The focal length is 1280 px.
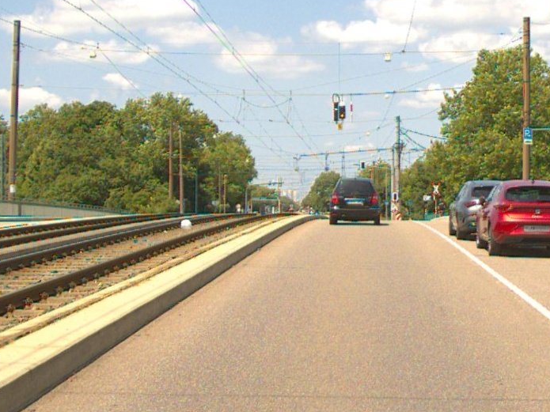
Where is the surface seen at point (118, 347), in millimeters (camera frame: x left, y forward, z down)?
(1359, 11360, 1178)

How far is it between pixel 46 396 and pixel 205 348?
8.38 feet

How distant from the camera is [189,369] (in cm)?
1009

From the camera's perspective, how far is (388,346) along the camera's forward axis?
452 inches

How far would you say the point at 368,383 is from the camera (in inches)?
372

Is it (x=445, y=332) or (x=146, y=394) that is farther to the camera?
(x=445, y=332)

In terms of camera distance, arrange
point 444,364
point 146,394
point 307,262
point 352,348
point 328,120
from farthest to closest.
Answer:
point 328,120
point 307,262
point 352,348
point 444,364
point 146,394

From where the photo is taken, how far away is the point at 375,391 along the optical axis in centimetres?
911

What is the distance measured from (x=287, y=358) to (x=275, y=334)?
1669 mm

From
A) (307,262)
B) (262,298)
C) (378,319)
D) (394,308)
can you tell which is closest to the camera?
(378,319)

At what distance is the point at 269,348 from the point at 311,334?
3.80 feet

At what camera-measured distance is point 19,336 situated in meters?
10.4

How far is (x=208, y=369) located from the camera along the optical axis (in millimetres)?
10150

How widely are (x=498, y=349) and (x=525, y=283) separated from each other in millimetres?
7185

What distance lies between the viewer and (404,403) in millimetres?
8599

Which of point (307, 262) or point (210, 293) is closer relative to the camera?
point (210, 293)

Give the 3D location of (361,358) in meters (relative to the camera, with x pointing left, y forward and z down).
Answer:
(-0.74, 10.83, 1.23)

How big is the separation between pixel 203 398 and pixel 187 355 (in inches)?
76.1

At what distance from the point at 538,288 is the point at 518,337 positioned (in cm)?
551

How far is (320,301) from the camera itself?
50.9ft

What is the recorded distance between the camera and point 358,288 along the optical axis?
17.4m

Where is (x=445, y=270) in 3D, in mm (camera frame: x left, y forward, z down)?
(-2770, 20672, 997)

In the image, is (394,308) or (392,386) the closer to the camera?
(392,386)
